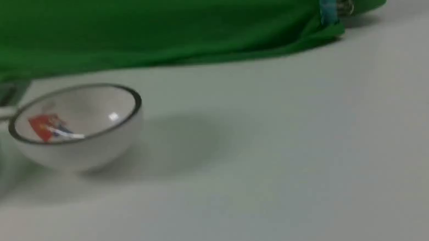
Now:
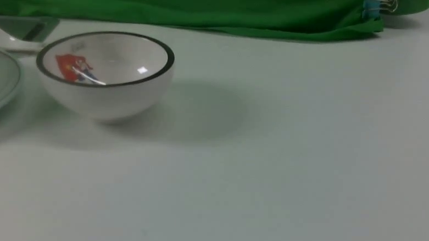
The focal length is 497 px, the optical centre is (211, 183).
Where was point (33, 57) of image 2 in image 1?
[6, 124]
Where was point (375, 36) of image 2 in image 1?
[339, 39]
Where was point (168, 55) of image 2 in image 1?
[135, 98]
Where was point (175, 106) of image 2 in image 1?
[152, 144]
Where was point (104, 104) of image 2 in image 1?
[79, 156]
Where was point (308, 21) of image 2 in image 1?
[271, 37]
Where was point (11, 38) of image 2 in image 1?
out of view
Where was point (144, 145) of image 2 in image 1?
[127, 187]
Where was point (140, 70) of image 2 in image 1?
[112, 116]
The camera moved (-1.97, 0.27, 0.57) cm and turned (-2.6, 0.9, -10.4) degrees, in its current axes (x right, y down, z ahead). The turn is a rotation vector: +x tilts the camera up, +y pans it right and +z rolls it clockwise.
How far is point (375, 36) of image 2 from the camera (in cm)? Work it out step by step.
Same point in image 1: (339, 39)
Lens distortion: small
Corrected for the turn = (339, 39) rotated by (2.6, -0.9, 10.4) degrees = (358, 40)
Shift in x = 358 − 375 = -17 px
Pixels from centre = 358 − 211 = 147 px
Depth = (focal length × move right − pixels from centre × move ahead) ÷ shift = (497 × (-1.97) − 147 × 0.57) ÷ (-17) = (-979.09 − 83.79) ÷ (-17) = -1062.88 ÷ (-17) = 62.5 cm
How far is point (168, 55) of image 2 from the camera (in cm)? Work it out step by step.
Same point in image 1: (135, 98)
Lens distortion: small
Corrected for the turn = (135, 98) rotated by (2.6, -0.9, 10.4) degrees = (145, 61)
Shift in x = 145 − 168 = -23 px
Pixels from centre = 145 − 211 = -66 px
Depth = (focal length × move right − pixels from centre × move ahead) ÷ shift = (497 × (-1.97) − (-66) × 0.57) ÷ (-23) = (-979.09 − (-37.62)) ÷ (-23) = -941.47 ÷ (-23) = 40.9 cm
